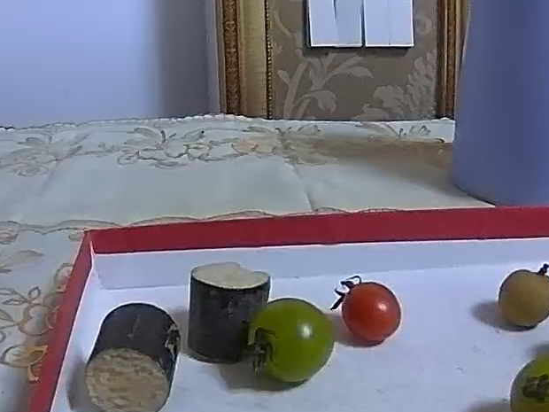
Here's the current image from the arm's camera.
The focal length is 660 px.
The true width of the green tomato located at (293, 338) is 3.5 centimetres.
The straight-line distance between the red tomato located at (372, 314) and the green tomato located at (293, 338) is 5.1 centimetres.
